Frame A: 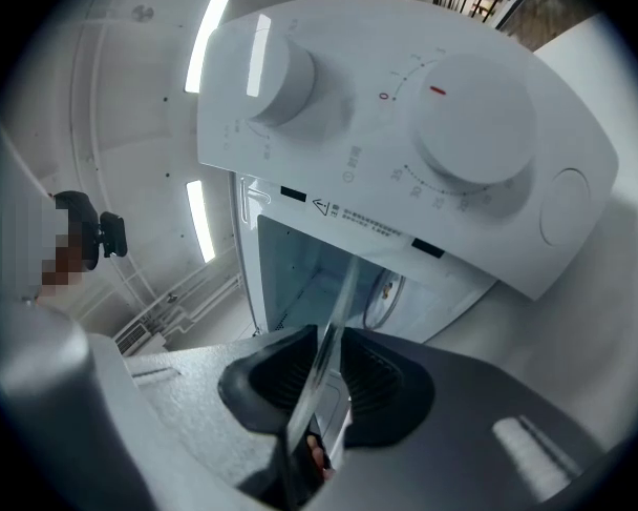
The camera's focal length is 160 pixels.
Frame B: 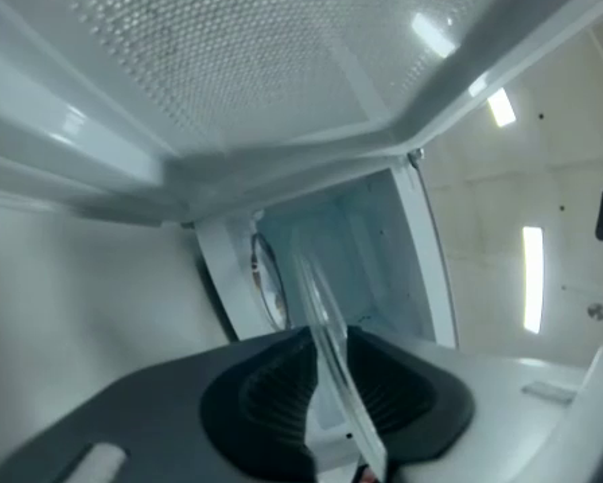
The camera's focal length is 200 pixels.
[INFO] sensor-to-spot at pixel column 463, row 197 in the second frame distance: 2.7 m
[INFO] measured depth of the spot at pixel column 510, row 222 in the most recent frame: 1.9 m
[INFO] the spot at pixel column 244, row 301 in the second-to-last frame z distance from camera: 3.1 m
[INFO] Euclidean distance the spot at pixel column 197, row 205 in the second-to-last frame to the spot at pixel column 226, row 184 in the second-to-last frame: 1.4 m
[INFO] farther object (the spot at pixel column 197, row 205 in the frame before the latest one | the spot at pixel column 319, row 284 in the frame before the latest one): the spot at pixel column 197, row 205 in the frame before the latest one
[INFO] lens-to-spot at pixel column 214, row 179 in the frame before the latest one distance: 2.4 m
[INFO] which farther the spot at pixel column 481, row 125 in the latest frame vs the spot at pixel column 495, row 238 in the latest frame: the spot at pixel column 495, row 238 in the latest frame
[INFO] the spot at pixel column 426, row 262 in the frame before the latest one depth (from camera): 0.1 m
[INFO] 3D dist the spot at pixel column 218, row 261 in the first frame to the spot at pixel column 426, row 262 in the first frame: 3.8 m
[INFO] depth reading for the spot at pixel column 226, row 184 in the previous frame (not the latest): 2.7 m
